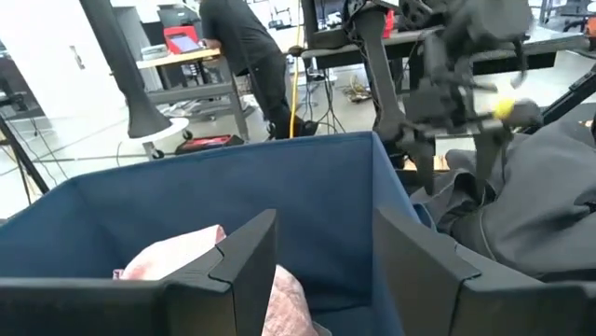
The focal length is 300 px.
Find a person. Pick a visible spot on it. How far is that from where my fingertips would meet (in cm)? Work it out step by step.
Where the fingertips would meet: at (328, 223), depth ~ 11.0 cm
Person: at (243, 56), depth ~ 225.3 cm
Forward = object depth - fingertip depth = 225.3 - 11.0 = 214.3 cm
Right of the fingertips ~ -43.6 cm
Down from the fingertips ~ -87.6 cm
Straight-line distance = sqrt(forward**2 + right**2 + down**2) = sqrt(214.3**2 + (-43.6)**2 + (-87.6)**2) = 235.6 cm
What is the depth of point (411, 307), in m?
0.08
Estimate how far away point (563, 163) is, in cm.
37.0
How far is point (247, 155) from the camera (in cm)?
38.7
